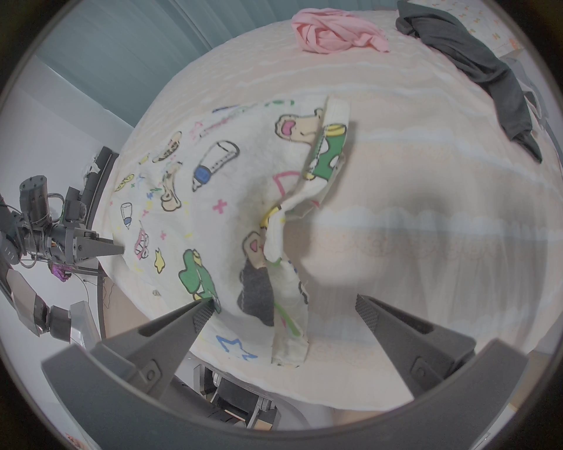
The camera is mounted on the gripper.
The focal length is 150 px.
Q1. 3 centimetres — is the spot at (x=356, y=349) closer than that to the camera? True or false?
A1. false

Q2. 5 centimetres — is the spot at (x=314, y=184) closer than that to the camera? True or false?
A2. false

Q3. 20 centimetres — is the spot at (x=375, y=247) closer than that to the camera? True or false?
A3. true

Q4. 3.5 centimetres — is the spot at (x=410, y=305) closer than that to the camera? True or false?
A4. false

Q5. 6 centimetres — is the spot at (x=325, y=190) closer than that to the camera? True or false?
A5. false

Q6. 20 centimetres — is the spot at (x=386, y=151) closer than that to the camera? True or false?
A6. true

